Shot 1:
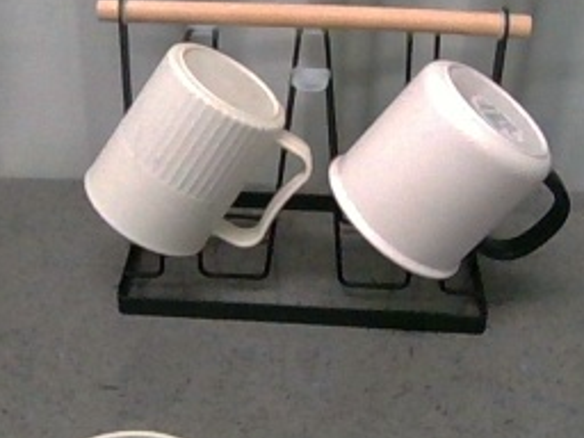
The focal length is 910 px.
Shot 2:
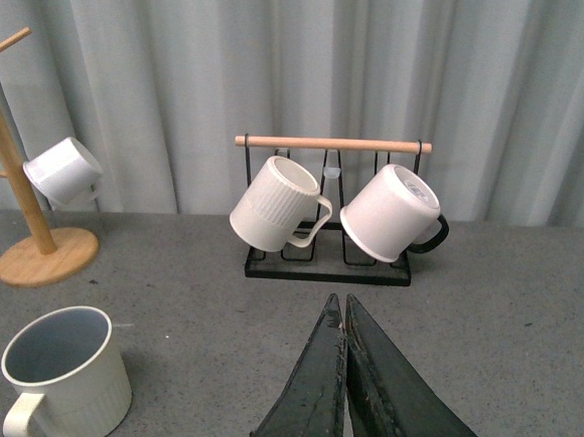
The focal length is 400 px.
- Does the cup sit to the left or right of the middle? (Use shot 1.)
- Left
